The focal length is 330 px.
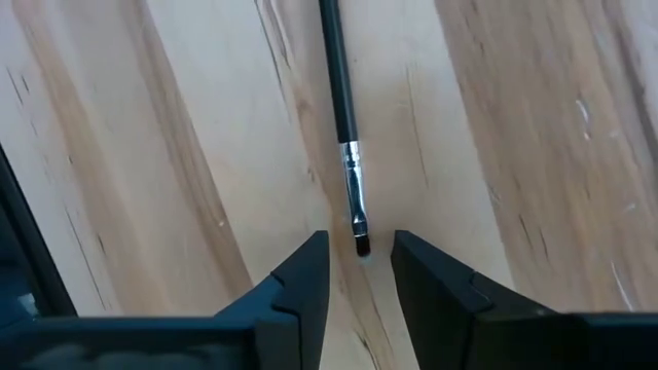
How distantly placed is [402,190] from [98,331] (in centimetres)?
6.9

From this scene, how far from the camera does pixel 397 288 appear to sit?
0.096 meters

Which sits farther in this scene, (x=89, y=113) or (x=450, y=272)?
(x=89, y=113)

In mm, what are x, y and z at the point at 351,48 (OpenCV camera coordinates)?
(4, -34, 83)

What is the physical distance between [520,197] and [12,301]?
0.544 feet

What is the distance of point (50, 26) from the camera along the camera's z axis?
92mm

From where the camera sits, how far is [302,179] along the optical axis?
3.61 inches

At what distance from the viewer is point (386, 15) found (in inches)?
3.16

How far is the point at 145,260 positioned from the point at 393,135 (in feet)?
0.279

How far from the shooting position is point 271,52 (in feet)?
0.285

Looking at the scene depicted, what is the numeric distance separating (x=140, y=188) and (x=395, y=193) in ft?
0.245

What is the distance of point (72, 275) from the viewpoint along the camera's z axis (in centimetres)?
11.1

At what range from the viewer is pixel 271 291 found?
0.213 feet

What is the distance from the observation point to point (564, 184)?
80mm

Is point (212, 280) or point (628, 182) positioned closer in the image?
point (628, 182)

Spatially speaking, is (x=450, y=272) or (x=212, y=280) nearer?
(x=450, y=272)

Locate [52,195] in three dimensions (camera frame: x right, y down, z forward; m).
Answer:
(-0.090, 0.004, 0.104)

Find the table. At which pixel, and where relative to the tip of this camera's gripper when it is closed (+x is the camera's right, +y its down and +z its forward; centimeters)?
(514, 154), offset (3.3, -2.6, -2.9)
